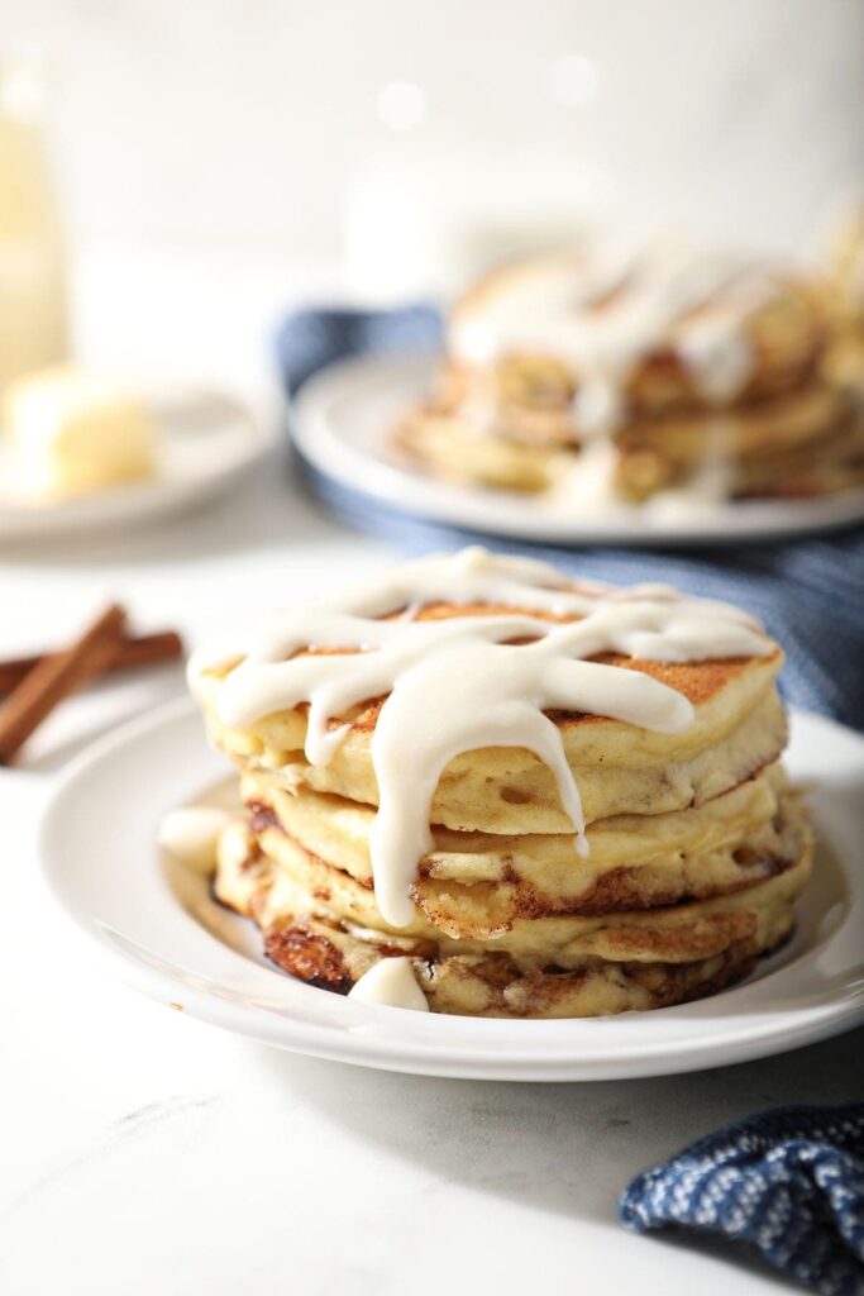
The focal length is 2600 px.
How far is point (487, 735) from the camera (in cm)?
47.9
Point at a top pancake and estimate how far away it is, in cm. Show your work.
Location: (521, 772)
Endpoints: (235, 757), (779, 737)
Size in pixels = sqrt((779 - 235)**2 + (757 - 737)**2) = 544 px
Actual size ~ 10.3 cm
Distance from the camera = focal length * actual size / size in pixels = 2600 * 10.3 / 544 = 49.2 cm
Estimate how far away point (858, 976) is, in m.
0.481
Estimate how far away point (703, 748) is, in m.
0.498
